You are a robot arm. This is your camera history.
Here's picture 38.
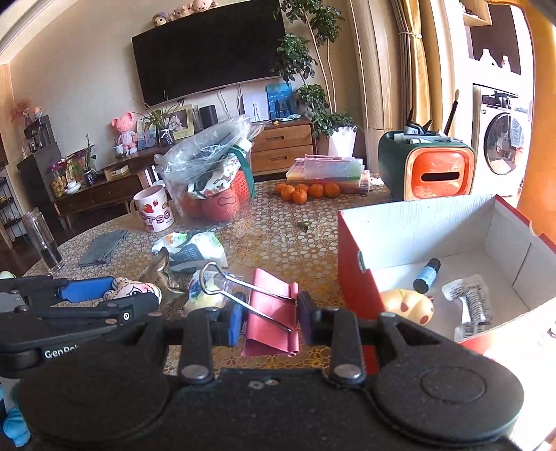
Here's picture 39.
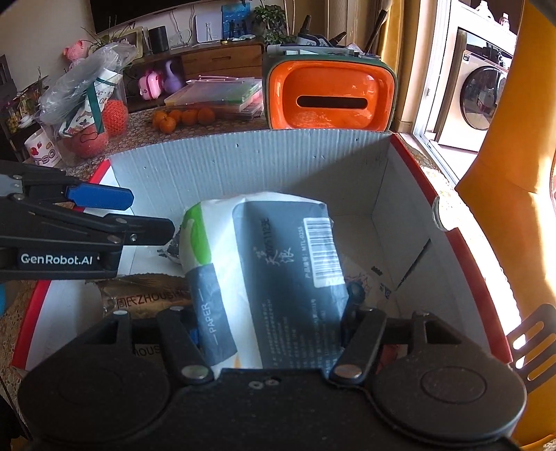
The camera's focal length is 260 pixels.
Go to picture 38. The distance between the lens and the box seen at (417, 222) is 0.32 m.
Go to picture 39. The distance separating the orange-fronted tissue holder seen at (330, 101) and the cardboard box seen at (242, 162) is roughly 0.18 m.
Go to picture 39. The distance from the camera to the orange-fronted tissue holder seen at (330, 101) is 0.32 m.
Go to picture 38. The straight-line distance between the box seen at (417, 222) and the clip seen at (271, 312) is 0.29 m.
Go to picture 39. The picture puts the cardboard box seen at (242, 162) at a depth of 0.23 m.
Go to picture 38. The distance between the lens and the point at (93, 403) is 0.04 m.
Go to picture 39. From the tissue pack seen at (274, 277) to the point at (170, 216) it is 0.21 m.
